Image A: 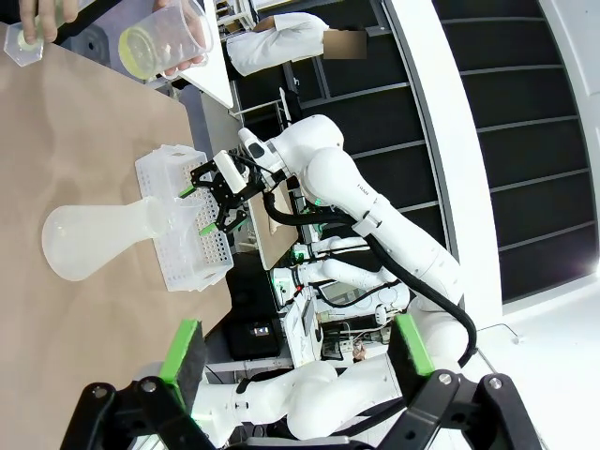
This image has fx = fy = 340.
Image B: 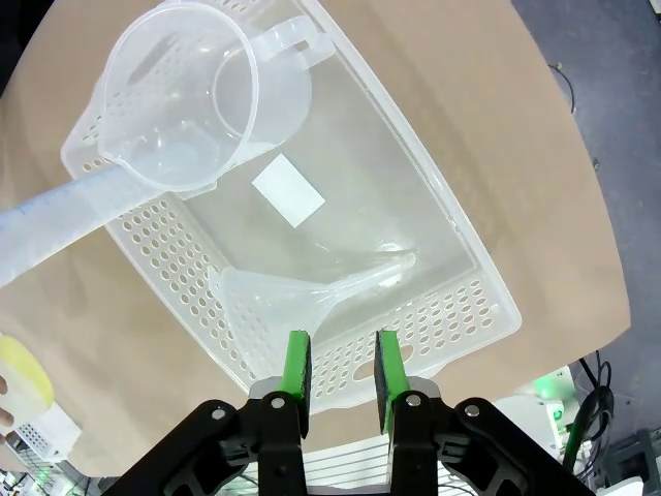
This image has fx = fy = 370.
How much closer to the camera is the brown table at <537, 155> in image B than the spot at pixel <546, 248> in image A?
12.2 feet.
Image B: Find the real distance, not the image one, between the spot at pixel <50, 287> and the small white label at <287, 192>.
1.2 feet.
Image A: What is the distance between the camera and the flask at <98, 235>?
1.2 feet.
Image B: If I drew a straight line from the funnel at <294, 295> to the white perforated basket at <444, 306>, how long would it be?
0.4 feet.
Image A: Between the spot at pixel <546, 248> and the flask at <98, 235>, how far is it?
17.1 feet.
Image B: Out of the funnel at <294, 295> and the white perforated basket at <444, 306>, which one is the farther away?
The funnel.
